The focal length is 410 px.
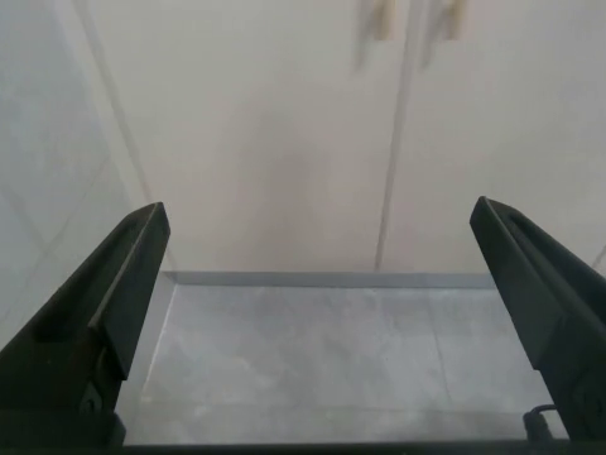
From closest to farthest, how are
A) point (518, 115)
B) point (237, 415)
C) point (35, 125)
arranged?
1. point (35, 125)
2. point (518, 115)
3. point (237, 415)

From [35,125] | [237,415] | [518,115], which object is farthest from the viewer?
[237,415]

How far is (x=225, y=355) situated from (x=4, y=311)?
424mm

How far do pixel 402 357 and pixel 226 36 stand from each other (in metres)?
0.622

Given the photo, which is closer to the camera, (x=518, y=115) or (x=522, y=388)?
(x=518, y=115)

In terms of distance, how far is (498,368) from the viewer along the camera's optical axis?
75.1 cm

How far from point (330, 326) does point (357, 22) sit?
56.4 cm

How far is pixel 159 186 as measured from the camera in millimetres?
654

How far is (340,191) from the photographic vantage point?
64.9 cm

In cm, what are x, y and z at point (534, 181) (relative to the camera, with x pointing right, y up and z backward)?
(34.9, 6.9, -62.4)

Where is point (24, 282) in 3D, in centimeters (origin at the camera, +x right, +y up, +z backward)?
(-32.0, -6.3, -45.3)

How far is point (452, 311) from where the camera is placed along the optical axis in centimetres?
84.5

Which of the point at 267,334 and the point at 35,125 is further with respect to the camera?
the point at 267,334

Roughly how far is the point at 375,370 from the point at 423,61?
0.534m

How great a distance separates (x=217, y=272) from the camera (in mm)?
787

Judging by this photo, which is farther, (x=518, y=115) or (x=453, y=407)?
(x=453, y=407)

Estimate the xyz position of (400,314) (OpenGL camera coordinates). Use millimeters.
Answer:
(200, -179, -846)

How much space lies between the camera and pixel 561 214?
664mm

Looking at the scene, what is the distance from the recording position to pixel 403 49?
496 millimetres

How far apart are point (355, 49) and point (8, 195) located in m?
0.425

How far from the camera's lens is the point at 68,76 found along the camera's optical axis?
50.8cm

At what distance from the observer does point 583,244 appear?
2.328 ft

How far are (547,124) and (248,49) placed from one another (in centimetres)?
40.8
